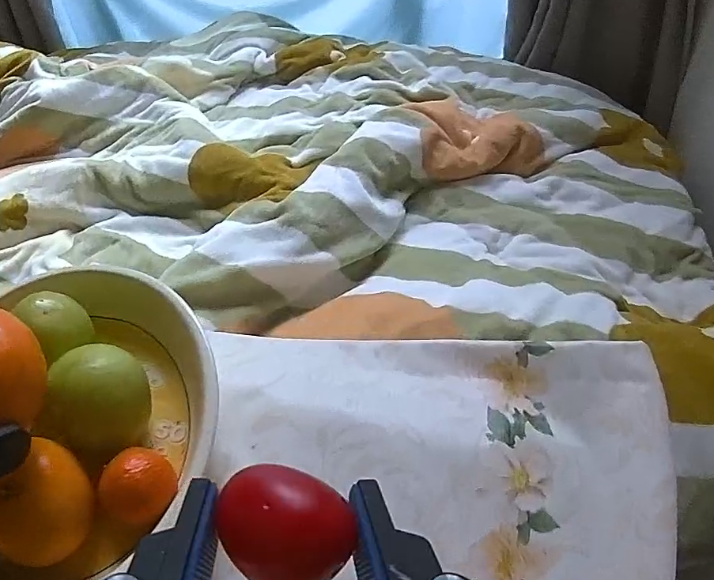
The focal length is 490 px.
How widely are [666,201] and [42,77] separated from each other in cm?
111.4

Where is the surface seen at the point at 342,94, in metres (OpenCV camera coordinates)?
(-0.015, -0.356, 0.830)

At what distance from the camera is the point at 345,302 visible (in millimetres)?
488

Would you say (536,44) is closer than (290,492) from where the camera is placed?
No

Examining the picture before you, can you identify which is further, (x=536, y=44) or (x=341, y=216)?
(x=536, y=44)

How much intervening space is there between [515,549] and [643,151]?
83.2 centimetres

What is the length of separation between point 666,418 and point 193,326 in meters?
0.254

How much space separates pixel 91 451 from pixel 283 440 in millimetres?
92

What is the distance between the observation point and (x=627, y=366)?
0.244m

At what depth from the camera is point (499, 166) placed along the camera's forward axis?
704 millimetres

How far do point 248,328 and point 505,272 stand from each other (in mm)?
298

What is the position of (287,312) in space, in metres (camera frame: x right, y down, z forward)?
(-0.070, 0.023, 0.487)

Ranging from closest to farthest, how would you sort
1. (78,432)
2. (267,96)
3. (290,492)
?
(290,492) → (78,432) → (267,96)

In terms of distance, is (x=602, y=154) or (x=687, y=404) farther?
(x=602, y=154)

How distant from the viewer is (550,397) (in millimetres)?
243

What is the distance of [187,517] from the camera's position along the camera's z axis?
9.0 centimetres

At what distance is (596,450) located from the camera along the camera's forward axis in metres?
0.218

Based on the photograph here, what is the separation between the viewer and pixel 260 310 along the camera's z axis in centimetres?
47.3

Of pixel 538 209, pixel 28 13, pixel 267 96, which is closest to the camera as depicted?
pixel 538 209

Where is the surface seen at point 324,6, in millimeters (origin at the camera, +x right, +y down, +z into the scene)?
(-57, -800, 1193)

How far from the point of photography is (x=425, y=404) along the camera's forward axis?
242 mm

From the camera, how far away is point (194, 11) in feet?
3.975

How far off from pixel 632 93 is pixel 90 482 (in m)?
1.353
